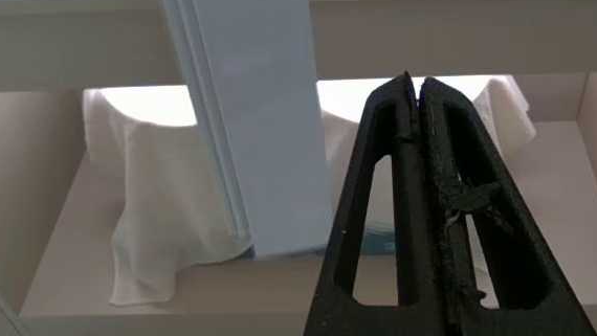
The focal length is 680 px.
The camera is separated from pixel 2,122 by 90.5 centimeters.
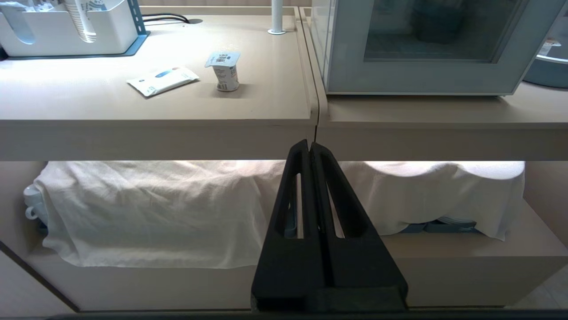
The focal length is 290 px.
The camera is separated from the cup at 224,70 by 55.9 centimeters.
